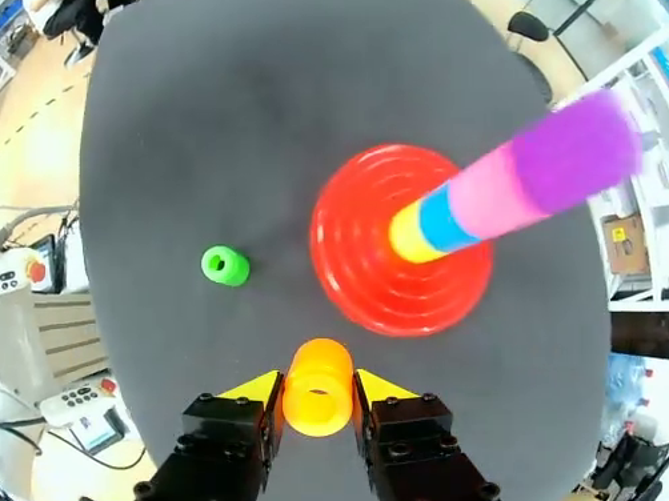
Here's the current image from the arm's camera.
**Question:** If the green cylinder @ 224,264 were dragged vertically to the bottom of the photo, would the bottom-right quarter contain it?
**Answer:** no

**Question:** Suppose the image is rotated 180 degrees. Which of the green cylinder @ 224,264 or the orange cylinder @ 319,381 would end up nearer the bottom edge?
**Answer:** the green cylinder

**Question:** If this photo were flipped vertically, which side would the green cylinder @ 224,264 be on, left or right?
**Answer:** left

